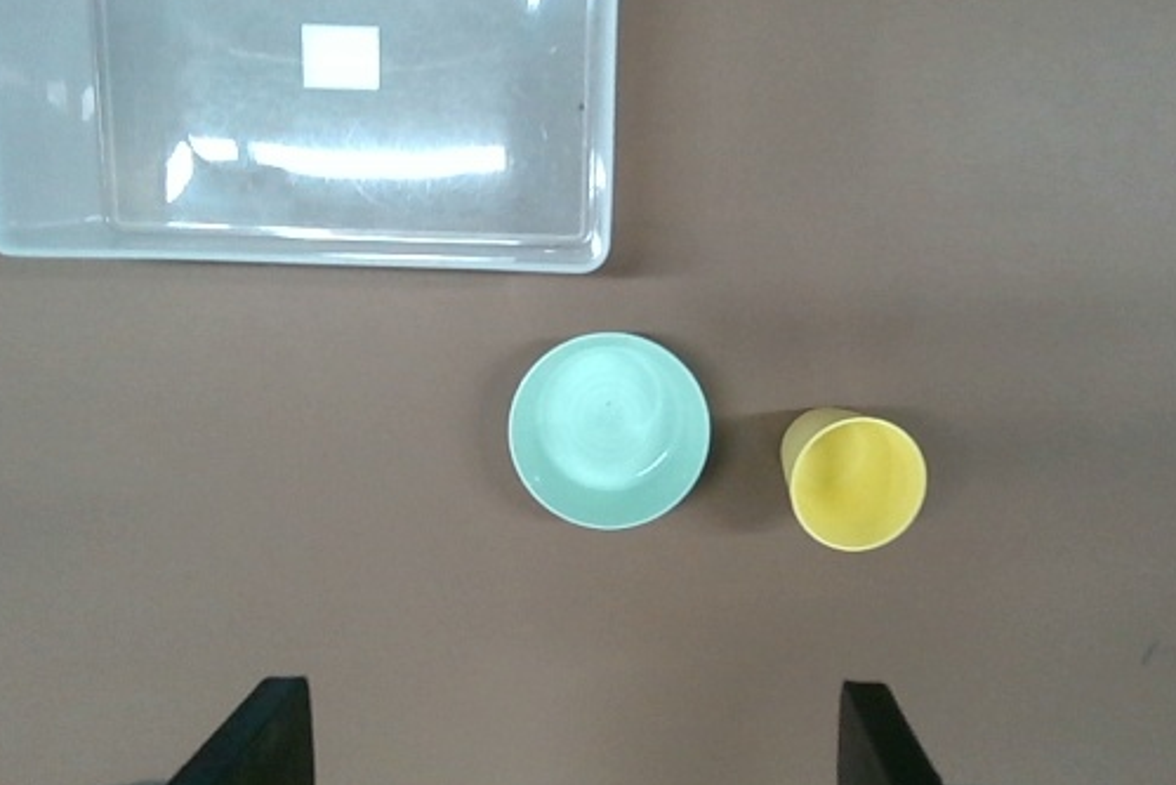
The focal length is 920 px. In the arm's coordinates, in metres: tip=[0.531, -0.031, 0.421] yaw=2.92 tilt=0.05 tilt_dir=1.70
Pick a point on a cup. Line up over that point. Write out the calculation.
Cup: pixel (851, 465)
Where the gripper would land: (604, 400)
Offset right in the picture ≈ 0.155 m
Offset up in the picture ≈ -0.044 m
Picture right, in the arm's axes = (cos(yaw), sin(yaw)) = (cos(2.92), sin(2.92)) = (-0.976, 0.220)
Picture up, in the arm's axes = (-sin(yaw), cos(yaw)) = (-0.220, -0.976)
Move = offset right × picture right + offset up × picture up = 0.155 × (-0.976, 0.220) + (-0.044) × (-0.220, -0.976) = (-0.142, 0.077) m
New position = tip + move = (0.531, -0.031) + (-0.142, 0.077) = (0.389, 0.046) m
Length of the move = √((-0.142)² + 0.077²) = 0.162 m
Lined up before the move (within 0.02 m)? 0.162 ≥ 0.02, so no
